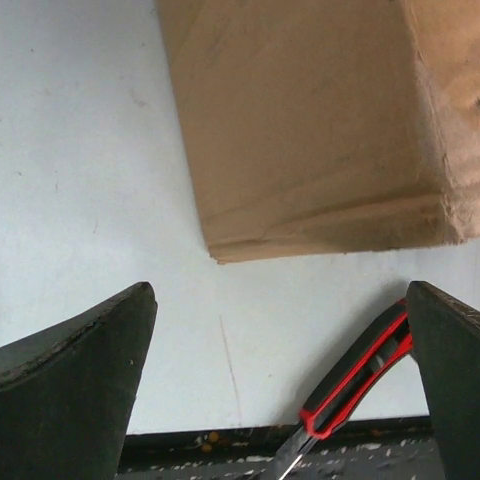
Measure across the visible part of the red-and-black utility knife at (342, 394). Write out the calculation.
Real size ≈ 3.2 cm
Opposite edges: (324, 378), (355, 407)
Apparent size = √((355 - 324)² + (407 - 378)²) = 42 px
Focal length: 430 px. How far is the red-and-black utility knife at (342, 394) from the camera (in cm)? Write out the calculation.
Depth = focal length × real size / apparent size = 430 × 3.2 / 42 = 32.8 cm
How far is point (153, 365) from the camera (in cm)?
26.6
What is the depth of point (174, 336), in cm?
27.3
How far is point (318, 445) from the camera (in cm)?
31.9
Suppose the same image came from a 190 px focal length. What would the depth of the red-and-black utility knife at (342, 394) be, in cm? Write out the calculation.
Depth = focal length × real size / apparent size = 190 × 3.2 / 42 = 14.5 cm
